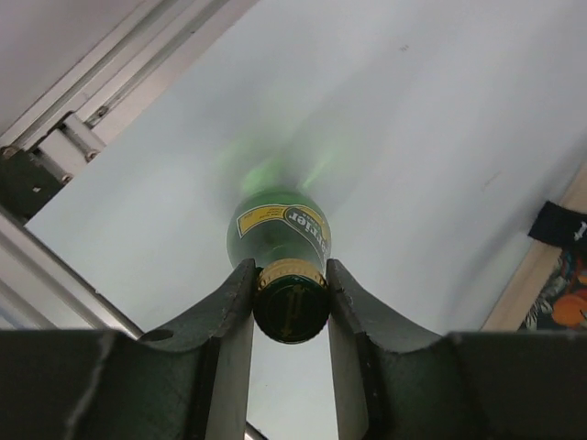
Compute the depth of the spot at 470,267 in camera coordinates.
(a) 22.0 centimeters
(b) 33.2 centimeters
(c) 14.6 centimeters
b
Compute the depth of the yellow label @ 260,216 in camera coordinates.
(a) 19.2 centimeters
(b) 34.8 centimeters
a
how far between the pale table @ 440,137 and the yellow label @ 260,216
(a) 10.5 centimeters
(b) 20.0 centimeters
b
At what distance from the camera does the pale table @ 440,137 appear?
(a) 19.6 centimeters
(b) 49.2 centimeters
(c) 12.4 centimeters
(d) 31.0 centimeters
d
